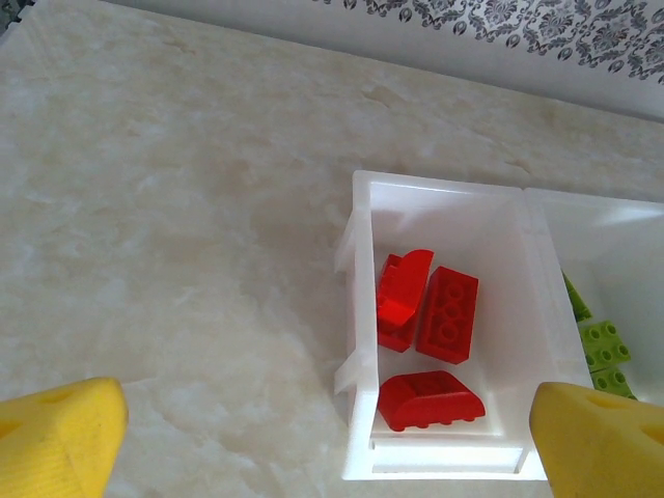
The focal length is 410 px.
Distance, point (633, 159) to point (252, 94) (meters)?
0.411
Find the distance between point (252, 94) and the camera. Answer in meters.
0.396
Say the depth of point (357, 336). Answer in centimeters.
21.9
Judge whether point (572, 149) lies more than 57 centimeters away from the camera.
no
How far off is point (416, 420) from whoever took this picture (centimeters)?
24.8
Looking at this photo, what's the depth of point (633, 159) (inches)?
17.3
